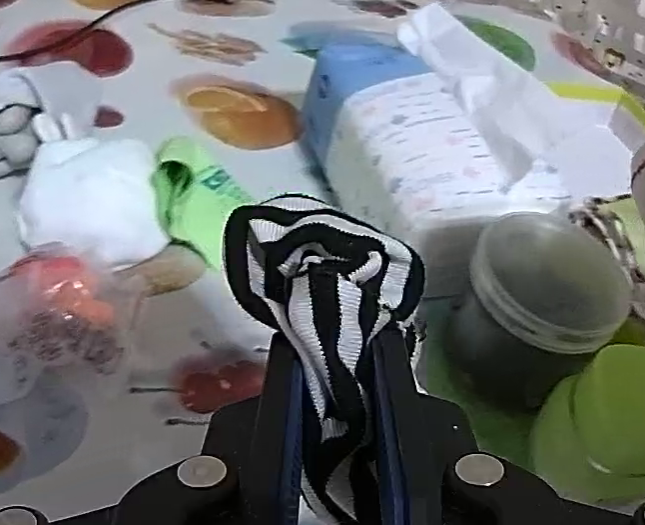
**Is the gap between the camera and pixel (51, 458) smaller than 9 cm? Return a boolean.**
false

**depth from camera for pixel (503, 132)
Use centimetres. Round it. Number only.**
26

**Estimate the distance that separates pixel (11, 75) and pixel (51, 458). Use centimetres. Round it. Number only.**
19

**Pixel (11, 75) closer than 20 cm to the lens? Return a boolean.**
false

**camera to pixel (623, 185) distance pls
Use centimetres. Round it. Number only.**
40

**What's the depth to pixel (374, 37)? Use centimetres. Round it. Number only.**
49

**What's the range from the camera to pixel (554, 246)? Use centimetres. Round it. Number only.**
25

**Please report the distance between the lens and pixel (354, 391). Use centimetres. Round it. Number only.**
11

